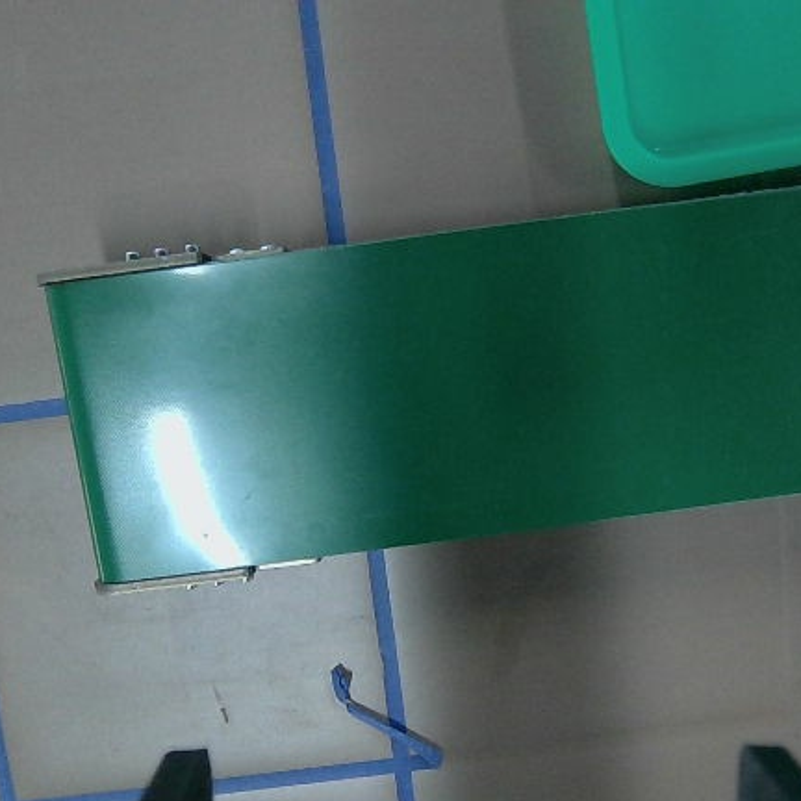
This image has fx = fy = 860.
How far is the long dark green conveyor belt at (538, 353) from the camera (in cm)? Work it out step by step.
Real size ≈ 14.6 cm
Edge pixels: (522, 225), (560, 525)
Apparent size = √((560 − 522)² + (525 − 225)²) = 302 px
Distance from the camera = focal length × real size ÷ apparent size = 860 × 14.6 ÷ 302 = 41.6 cm
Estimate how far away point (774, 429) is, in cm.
42.0
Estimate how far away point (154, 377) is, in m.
0.413
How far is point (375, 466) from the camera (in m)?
0.419
